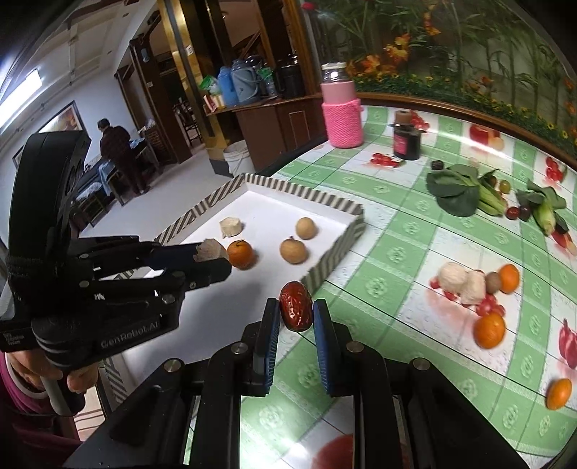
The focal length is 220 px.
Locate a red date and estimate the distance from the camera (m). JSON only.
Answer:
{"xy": [296, 306], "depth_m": 0.117}

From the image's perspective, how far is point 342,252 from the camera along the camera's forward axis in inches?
8.88

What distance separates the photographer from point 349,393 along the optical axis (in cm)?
6.4

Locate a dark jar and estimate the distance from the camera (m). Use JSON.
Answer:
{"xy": [407, 142], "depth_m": 0.332}

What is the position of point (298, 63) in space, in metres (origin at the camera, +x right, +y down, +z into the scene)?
(0.022, -1.154, 1.032)

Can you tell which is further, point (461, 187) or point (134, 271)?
point (134, 271)

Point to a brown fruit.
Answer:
[492, 281]

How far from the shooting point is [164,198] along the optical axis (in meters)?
2.281

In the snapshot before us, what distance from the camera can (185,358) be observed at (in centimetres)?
18.4

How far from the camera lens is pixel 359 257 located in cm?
23.2

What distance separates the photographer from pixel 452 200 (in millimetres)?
249

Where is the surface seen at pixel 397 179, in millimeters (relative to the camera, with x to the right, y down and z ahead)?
(165, -109, 316)

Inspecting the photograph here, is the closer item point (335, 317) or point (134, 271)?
point (335, 317)

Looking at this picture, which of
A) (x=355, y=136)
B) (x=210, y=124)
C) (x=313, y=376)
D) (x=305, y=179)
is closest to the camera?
(x=313, y=376)

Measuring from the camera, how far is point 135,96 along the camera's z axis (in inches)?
105.63

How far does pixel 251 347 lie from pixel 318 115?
1.498m

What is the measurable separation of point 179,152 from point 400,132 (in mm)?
3737

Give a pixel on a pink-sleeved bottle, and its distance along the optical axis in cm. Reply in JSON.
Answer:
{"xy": [340, 112], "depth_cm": 36.5}

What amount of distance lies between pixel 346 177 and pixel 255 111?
1.294m

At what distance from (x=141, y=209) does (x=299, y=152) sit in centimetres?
270.7

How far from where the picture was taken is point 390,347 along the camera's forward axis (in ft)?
0.527
